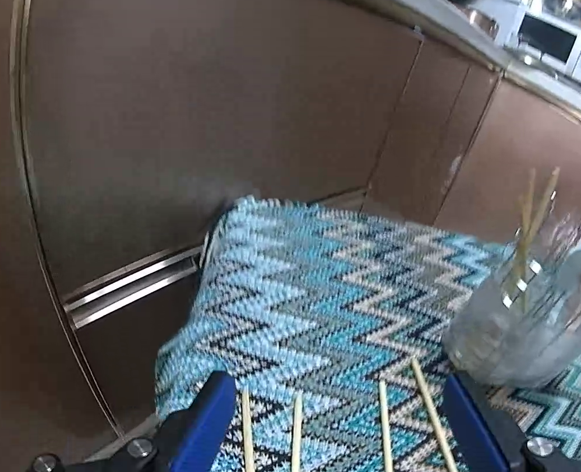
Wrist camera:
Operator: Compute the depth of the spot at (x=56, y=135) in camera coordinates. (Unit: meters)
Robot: Maybe 0.233 m.
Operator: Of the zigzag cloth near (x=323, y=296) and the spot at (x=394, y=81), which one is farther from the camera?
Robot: The spot at (x=394, y=81), by depth.
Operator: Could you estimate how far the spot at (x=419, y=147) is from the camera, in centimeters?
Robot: Maybe 76.3 cm.
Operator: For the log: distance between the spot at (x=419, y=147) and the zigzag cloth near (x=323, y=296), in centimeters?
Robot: It's about 56.2 cm.
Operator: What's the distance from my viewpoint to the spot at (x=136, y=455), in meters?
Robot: Its depth is about 0.069 m.
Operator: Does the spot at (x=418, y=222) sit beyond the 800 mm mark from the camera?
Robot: Yes
